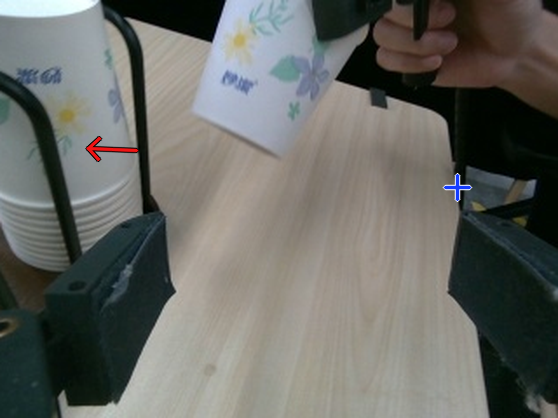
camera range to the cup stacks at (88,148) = 16 centimeters.
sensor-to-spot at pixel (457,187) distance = 38 centimeters.
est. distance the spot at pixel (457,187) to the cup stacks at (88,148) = 34 centimeters.
